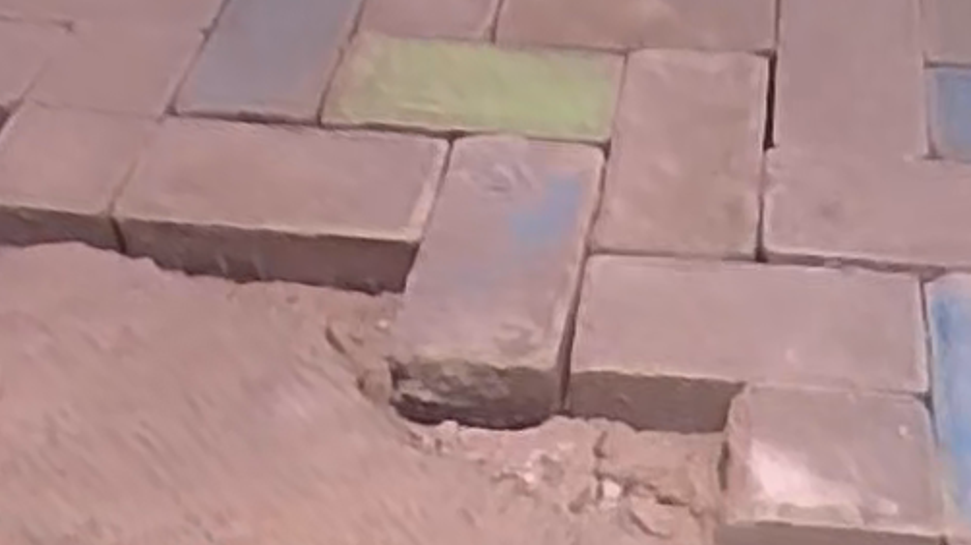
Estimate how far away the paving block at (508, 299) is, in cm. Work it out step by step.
Edge pixels: (516, 137), (464, 424)
Real size ~ 18.7 cm
Size in the image = sqrt((516 - 464)**2 + (424 - 137)**2) = 292 px
Focal length ~ 1370 px
Depth = focal length * real size / size in the image = 1370 * 18.7 / 292 = 87.7 cm
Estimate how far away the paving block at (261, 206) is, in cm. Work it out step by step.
Edge pixels: (123, 186), (426, 217)
Real size ~ 20.7 cm
Size in the image = sqrt((426 - 123)**2 + (217 - 186)**2) = 305 px
Depth = focal length * real size / size in the image = 1370 * 20.7 / 305 = 93.0 cm
